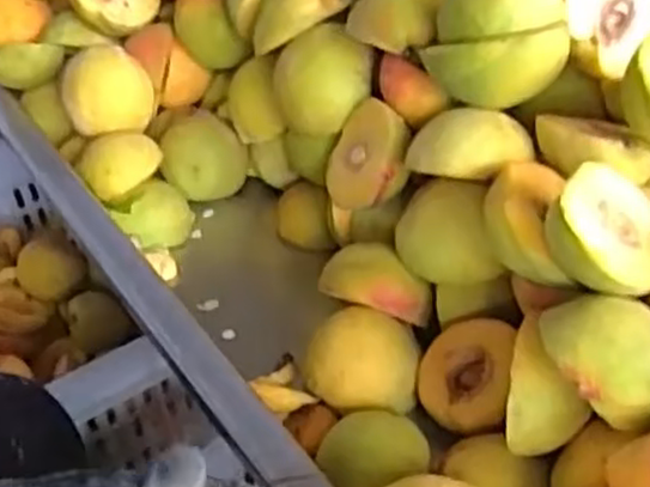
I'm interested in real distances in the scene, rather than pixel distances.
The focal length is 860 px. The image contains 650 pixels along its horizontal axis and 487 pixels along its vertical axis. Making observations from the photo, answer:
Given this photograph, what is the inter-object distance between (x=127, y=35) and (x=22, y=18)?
0.09 m

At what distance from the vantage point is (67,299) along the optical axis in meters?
0.77

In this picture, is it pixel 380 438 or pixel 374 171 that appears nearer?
pixel 380 438

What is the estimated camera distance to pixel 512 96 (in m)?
0.43

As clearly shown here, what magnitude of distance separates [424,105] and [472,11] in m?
0.06

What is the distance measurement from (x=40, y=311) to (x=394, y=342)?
432 millimetres

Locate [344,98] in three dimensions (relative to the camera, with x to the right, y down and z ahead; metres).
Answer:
(0.011, -0.081, 0.492)

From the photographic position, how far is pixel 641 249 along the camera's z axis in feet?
1.18

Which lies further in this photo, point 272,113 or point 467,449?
point 272,113

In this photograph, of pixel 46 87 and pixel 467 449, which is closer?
pixel 467 449

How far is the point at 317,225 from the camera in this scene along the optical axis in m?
0.55

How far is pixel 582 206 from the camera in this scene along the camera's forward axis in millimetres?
353

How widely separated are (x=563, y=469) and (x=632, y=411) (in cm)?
4.9

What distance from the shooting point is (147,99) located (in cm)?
58.3

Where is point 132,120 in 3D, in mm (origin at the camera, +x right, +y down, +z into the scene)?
(-128, -81, 580)

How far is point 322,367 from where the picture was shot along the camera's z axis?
0.44m

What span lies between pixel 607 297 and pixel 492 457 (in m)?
0.10

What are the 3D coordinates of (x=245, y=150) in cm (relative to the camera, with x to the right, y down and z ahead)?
(-5.3, -6.2, 58.6)

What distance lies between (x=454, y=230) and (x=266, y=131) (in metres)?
0.19

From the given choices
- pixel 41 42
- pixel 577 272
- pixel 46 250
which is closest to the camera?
pixel 577 272

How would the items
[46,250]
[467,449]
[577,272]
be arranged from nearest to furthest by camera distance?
[577,272] → [467,449] → [46,250]

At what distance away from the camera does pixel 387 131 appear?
18.69 inches

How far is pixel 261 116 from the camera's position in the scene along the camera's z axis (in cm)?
56.7
